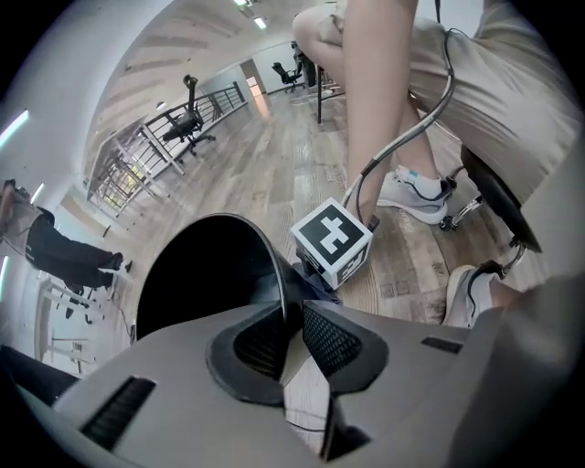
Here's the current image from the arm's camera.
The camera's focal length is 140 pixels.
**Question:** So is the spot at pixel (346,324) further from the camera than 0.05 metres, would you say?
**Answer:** yes

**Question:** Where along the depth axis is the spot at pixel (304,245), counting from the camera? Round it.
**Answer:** 0.14 metres or so.

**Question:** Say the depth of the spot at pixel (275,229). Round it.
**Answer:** Somewhere near 0.44 metres.

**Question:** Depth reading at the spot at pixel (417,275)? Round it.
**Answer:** Looks like 0.25 metres.

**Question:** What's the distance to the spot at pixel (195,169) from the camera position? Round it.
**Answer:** It's roughly 1.11 metres from the lens.

